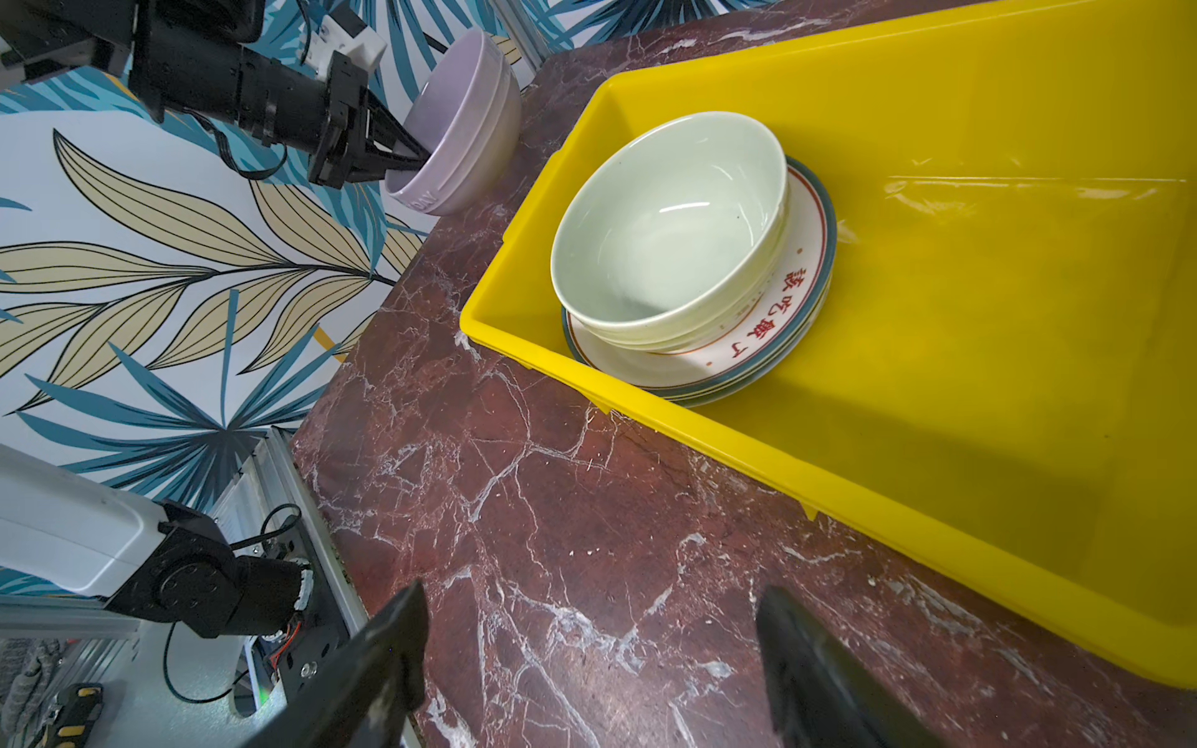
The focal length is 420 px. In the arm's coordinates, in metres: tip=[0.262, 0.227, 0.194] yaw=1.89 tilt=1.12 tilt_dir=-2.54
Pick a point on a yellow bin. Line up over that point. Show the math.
Yellow bin: pixel (974, 414)
Where the gripper would land: (747, 636)
Gap right in the image ≈ 0.134 m
Gap up in the image ≈ 0.089 m
Image right, in the arm's axes = (cos(yaw), sin(yaw)) = (cos(1.89), sin(1.89)) = (-0.314, 0.949)
Image up, in the arm's axes = (-sin(yaw), cos(yaw)) = (-0.949, -0.314)
Move = gap right · image right + gap up · image up = 0.134 · (-0.314, 0.949) + 0.089 · (-0.949, -0.314) = (-0.127, 0.099) m
Target = tip + move = (0.262, 0.227) + (-0.127, 0.099) = (0.135, 0.326) m
Length of the move = √((-0.127)² + 0.099²) = 0.161 m
Lined up to begin with (within 0.02 m)? 0.161 ≥ 0.02, so no
